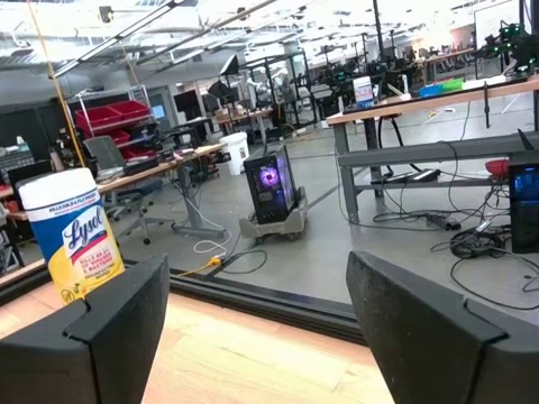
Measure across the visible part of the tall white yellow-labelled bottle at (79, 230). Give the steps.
Physical span ≈ 9.5 cm
Edge pixels: (41, 245), (106, 220)
Span in the image = √((106 − 41)² + (245 − 220)²) = 70 px
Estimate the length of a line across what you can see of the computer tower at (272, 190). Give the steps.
Physical span ≈ 47.0 cm
Edge pixels: (265, 156), (279, 221)
Span in the image = √((279 − 265)² + (221 − 156)²) = 66 px
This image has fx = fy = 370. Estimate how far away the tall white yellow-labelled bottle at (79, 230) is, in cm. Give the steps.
Distance from the camera = focal length × physical span ÷ span in the image = 370 × 9.5 ÷ 70 = 50.2 cm
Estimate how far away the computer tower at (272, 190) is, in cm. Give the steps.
Distance from the camera = focal length × physical span ÷ span in the image = 370 × 47.0 ÷ 66 = 263.5 cm
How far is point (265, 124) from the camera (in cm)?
490.3
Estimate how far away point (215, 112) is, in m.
4.625
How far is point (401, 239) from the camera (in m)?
2.224
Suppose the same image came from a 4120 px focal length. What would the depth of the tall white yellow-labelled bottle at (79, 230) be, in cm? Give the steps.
Distance from the camera = focal length × physical span ÷ span in the image = 4120 × 9.5 ÷ 70 = 559.1 cm
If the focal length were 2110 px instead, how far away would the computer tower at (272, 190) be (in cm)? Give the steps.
Distance from the camera = focal length × physical span ÷ span in the image = 2110 × 47.0 ÷ 66 = 1502.6 cm
